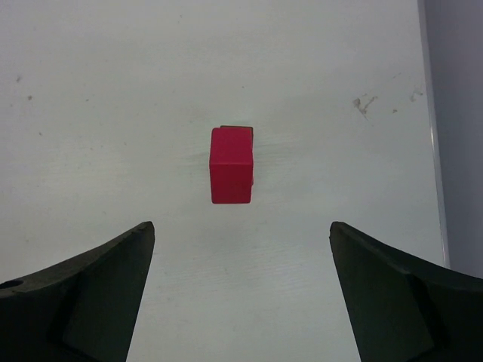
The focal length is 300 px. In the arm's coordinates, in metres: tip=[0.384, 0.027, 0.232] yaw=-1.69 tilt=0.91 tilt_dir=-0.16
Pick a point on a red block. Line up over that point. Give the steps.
Red block: at (232, 142)
Spot straight below the gripper: (236, 204)
Error right in the picture: about -0.006 m
Error up in the picture: about 0.050 m
Picture right, in the arm's axes = (cos(yaw), sin(yaw)) = (cos(-1.69), sin(-1.69)) = (-0.119, -0.993)
Picture up, in the arm's axes = (-sin(yaw), cos(yaw)) = (0.993, -0.119)
Move = error right * picture right + error up * picture up = -0.006 * (-0.119, -0.993) + 0.050 * (0.993, -0.119) = (0.050, 0.000) m
Goal = tip + move = (0.384, 0.027) + (0.050, 0.000) = (0.434, 0.027) m
Distance to move = sqrt(0.050^2 + 0.000^2) = 0.050 m
Already lined up (within 0.02 m)? 0.050 >= 0.02, so no
